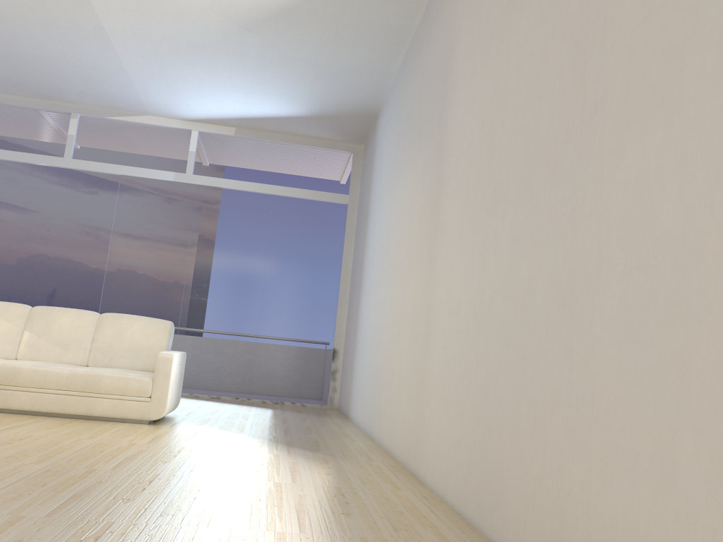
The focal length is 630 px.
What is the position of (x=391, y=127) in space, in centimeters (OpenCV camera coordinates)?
(30, -144, 626)

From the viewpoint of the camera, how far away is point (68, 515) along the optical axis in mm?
2222

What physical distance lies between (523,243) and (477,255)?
0.57 m

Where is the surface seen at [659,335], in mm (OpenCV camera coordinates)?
(720, 156, 1514)

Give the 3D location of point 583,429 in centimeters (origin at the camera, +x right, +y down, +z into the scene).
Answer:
(65, 46, 182)

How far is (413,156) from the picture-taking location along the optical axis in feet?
16.2

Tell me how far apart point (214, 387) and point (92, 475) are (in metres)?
5.15

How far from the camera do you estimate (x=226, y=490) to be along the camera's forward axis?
286 centimetres

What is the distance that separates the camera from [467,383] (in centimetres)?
293

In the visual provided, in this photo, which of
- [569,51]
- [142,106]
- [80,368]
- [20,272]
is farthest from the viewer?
[20,272]

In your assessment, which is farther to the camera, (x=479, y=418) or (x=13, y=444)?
(x=13, y=444)

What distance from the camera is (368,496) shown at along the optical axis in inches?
119

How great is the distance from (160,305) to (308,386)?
7.09 feet

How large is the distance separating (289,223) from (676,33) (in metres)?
7.03

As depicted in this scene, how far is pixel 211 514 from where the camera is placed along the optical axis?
2.43 m

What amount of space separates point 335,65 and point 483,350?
443 cm

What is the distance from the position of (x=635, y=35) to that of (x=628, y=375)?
960mm

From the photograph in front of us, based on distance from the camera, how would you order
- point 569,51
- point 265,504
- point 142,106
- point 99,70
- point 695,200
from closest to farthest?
point 695,200, point 569,51, point 265,504, point 99,70, point 142,106

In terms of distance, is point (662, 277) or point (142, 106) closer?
point (662, 277)

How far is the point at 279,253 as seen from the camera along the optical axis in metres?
8.32

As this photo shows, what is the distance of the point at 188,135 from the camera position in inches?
341

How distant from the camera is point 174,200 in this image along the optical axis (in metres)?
8.22

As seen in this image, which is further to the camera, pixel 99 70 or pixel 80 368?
pixel 99 70
